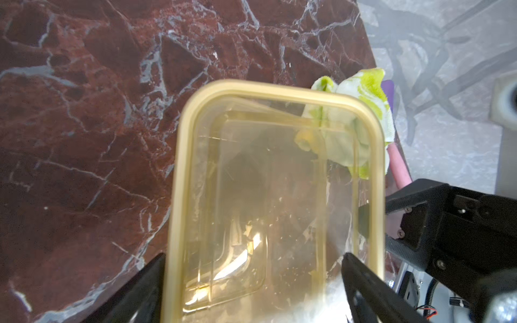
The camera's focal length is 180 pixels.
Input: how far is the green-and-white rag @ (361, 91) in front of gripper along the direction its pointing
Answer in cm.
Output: Around 19.3 centimeters forward.
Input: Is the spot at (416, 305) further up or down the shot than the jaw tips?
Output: In the shot, the spot at (416, 305) appears further down.
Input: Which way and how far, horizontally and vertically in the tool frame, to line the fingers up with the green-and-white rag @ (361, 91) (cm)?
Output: Shift 14.0 centimeters right and 5.5 centimeters up.
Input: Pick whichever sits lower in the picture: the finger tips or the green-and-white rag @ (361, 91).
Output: In the picture, the finger tips appear lower than the green-and-white rag @ (361, 91).
